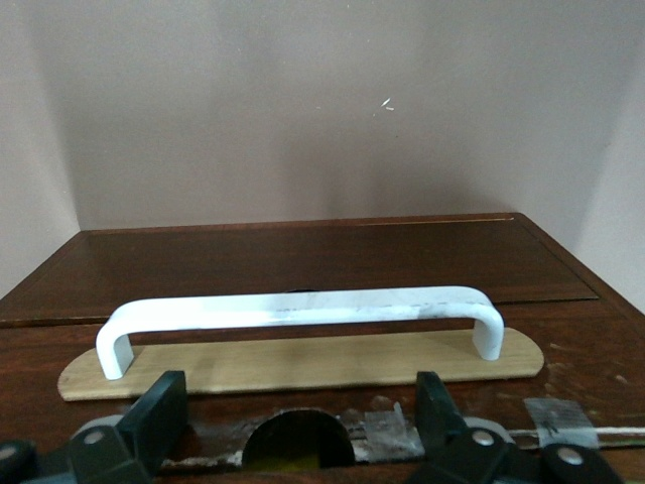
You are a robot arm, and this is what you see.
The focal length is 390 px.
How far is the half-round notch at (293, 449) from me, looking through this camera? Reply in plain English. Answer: In this image, the depth of the half-round notch at (293, 449) is roughly 5.5 inches.
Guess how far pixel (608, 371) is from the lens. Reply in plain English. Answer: Judging by eye, pixel (608, 371) is 6.4 inches from the camera.
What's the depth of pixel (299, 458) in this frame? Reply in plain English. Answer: Judging by eye, pixel (299, 458) is 5.4 inches from the camera.
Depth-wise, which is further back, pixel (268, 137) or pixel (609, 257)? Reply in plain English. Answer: Of pixel (268, 137) and pixel (609, 257), the more distant from the viewpoint is pixel (609, 257).
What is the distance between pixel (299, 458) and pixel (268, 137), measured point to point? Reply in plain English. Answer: The 3D distance between pixel (299, 458) and pixel (268, 137) comes to 8.1 inches.
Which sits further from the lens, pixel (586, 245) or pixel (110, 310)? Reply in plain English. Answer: For pixel (110, 310) versus pixel (586, 245), the deeper object is pixel (586, 245).
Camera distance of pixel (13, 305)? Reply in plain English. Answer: The z-distance from the camera to pixel (13, 305) is 8.5 inches.
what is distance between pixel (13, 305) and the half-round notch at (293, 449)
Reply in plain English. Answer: The estimated distance from the half-round notch at (293, 449) to pixel (13, 305) is 7.2 inches.
